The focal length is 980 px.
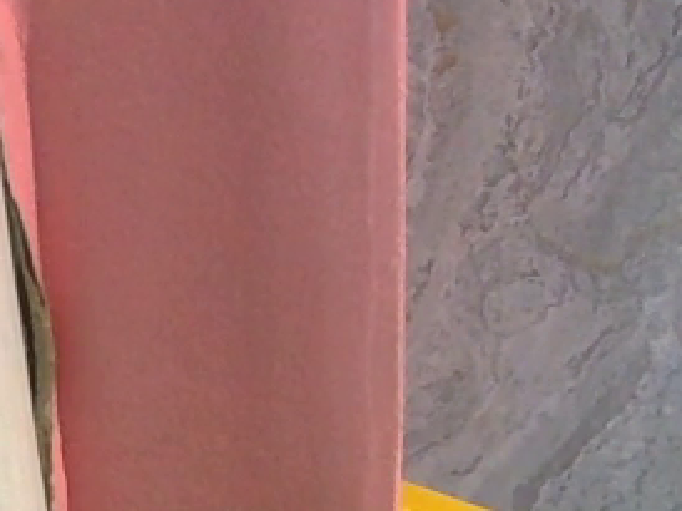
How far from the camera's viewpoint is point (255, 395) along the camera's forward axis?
0.061 meters

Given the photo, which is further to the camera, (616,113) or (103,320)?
(616,113)

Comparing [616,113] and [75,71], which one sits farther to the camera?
[616,113]

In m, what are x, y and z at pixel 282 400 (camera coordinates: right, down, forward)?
(-0.004, 0.009, 0.061)

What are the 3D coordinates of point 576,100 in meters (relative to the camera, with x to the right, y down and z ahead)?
(0.044, -0.030, 0.193)

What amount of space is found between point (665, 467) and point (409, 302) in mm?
63

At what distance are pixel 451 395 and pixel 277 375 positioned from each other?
0.149 meters

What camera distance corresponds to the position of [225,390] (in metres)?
0.061

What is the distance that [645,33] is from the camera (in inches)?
7.50

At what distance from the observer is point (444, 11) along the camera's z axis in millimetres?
187

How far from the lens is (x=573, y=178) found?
0.197 meters

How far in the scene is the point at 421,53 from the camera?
18.9cm

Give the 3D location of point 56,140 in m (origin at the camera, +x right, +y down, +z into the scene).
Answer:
(-0.016, -0.007, 0.055)

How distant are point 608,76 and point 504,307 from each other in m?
0.049

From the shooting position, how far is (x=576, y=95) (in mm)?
193

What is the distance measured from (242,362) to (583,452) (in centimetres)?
16.4

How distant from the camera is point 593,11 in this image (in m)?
0.189

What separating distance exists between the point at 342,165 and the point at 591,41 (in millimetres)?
144

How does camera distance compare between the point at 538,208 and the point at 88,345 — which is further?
the point at 538,208

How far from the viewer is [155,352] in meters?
0.060

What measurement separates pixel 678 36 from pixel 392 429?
5.86 inches
